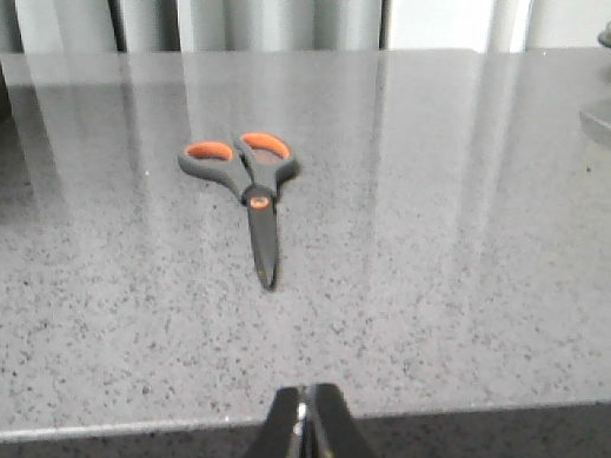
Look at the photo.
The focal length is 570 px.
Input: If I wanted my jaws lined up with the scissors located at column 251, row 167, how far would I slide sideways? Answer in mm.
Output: Something like 33 mm to the left.
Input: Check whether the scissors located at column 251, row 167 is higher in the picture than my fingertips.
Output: Yes.
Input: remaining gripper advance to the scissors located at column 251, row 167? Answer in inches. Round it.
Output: 11 in in the pointing direction.
